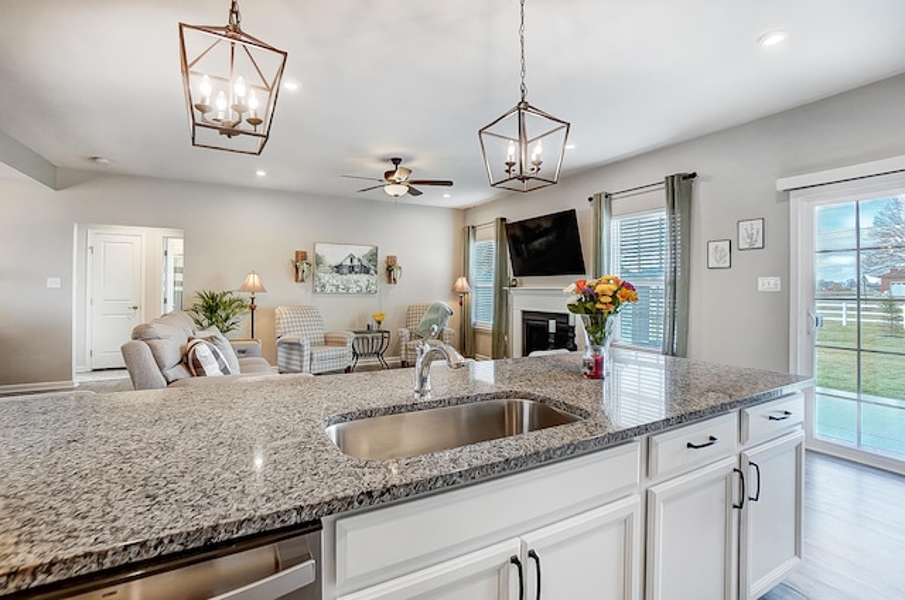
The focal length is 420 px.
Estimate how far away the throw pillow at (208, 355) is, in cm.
308.4
